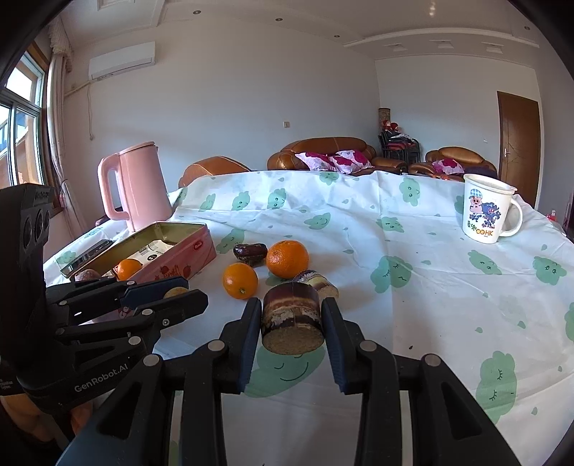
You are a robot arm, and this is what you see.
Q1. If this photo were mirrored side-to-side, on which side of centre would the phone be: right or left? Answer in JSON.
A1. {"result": "right"}

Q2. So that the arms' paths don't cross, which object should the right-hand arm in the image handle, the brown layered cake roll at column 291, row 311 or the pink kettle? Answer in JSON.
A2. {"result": "the brown layered cake roll"}

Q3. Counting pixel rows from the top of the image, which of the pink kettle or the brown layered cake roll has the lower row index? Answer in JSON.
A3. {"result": "the pink kettle"}

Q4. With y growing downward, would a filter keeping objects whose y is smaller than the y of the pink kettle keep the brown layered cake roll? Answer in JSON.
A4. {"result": "no"}

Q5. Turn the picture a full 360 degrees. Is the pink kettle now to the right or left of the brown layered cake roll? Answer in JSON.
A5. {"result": "left"}

